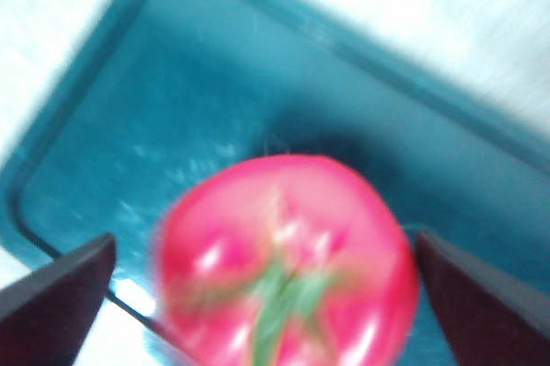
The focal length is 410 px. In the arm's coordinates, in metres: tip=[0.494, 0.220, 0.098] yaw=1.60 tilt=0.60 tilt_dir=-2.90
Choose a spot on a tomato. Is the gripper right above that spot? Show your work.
Tomato: at (286, 266)
Spot straight below the gripper: (269, 244)
Offset right in the picture ≈ 0.007 m
Offset up in the picture ≈ -0.005 m
Picture right, in the arm's axes = (cos(yaw), sin(yaw)) = (cos(1.60), sin(1.60)) = (-0.029, 1.000)
Picture up, in the arm's axes = (-sin(yaw), cos(yaw)) = (-1.000, -0.029)
Move = offset right * picture right + offset up * picture up = 0.007 * (-0.029, 1.000) + (-0.005) * (-1.000, -0.029) = (0.005, 0.007) m
New position = tip + move = (0.494, 0.220) + (0.005, 0.007) = (0.499, 0.227) m
Distance to move = sqrt(0.005^2 + 0.007^2) = 0.009 m
Lined up (within 0.02 m)? 0.009 < 0.02, so yes
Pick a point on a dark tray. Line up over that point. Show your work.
Dark tray: at (207, 70)
Spot straight below the gripper: (269, 244)
Offset right in the picture ≈ -0.033 m
Offset up in the picture ≈ 0.073 m
Picture right, in the arm's axes = (cos(yaw), sin(yaw)) = (cos(1.60), sin(1.60)) = (-0.029, 1.000)
Picture up, in the arm's axes = (-sin(yaw), cos(yaw)) = (-1.000, -0.029)
Move = offset right * picture right + offset up * picture up = -0.033 * (-0.029, 1.000) + 0.073 * (-1.000, -0.029) = (-0.072, -0.035) m
New position = tip + move = (0.494, 0.220) + (-0.072, -0.035) = (0.422, 0.185) m
Distance to move = sqrt((-0.072)^2 + (-0.035)^2) = 0.080 m
Lined up before the move (within 0.02 m)? 0.080 >= 0.02, so no
